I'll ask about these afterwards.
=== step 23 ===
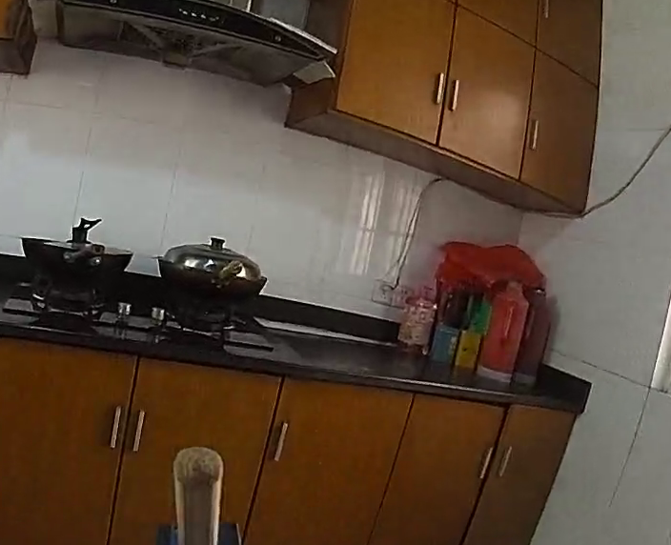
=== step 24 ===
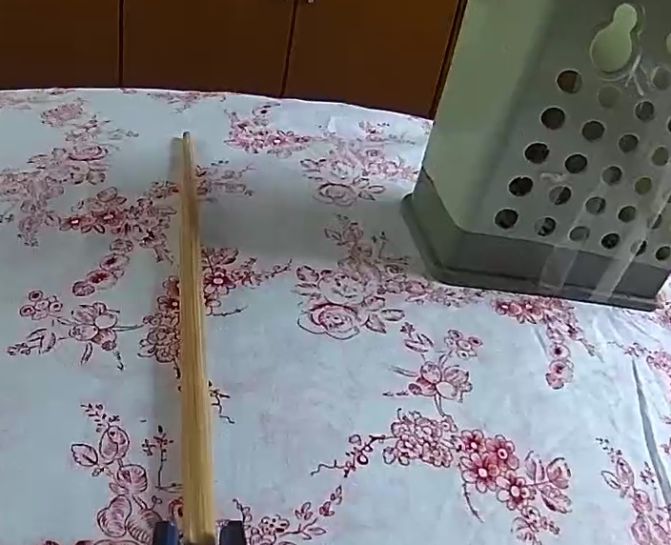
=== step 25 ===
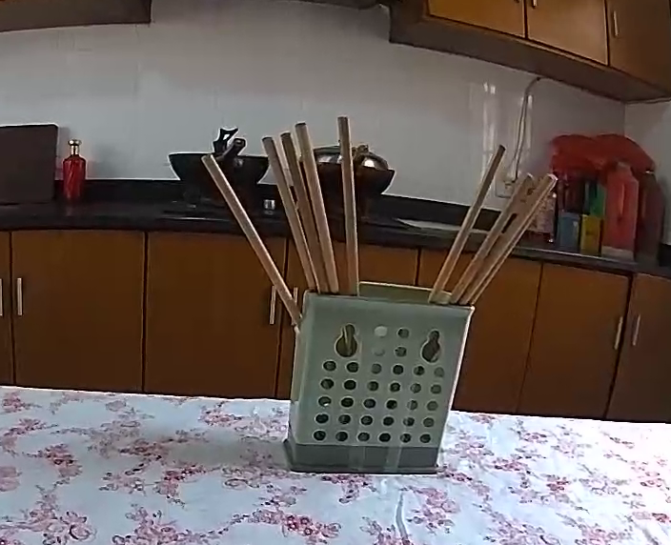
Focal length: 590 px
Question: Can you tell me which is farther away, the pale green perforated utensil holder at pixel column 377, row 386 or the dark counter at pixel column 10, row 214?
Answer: the dark counter

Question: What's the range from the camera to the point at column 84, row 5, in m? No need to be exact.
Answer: approximately 1.6 m

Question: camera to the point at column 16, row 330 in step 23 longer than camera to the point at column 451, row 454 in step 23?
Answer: no

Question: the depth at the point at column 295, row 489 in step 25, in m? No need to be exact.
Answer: approximately 0.4 m

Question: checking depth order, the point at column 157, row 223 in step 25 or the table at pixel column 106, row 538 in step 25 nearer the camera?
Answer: the table at pixel column 106, row 538 in step 25

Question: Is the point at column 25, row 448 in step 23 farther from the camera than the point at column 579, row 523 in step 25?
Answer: yes

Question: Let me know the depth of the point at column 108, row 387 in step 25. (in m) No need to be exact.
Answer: approximately 1.5 m

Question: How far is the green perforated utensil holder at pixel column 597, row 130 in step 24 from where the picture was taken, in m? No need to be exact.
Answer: approximately 0.2 m

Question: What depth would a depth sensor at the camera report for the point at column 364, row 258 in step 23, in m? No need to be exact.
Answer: approximately 2.2 m

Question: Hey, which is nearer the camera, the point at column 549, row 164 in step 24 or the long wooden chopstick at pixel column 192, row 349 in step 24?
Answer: the long wooden chopstick at pixel column 192, row 349 in step 24

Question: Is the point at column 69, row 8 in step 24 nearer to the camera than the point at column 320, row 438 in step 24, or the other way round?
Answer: the point at column 320, row 438 in step 24

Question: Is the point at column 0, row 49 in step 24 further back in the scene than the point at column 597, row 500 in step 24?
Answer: yes

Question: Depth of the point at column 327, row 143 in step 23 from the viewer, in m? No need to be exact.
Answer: approximately 2.1 m

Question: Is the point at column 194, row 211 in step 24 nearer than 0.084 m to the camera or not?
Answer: no

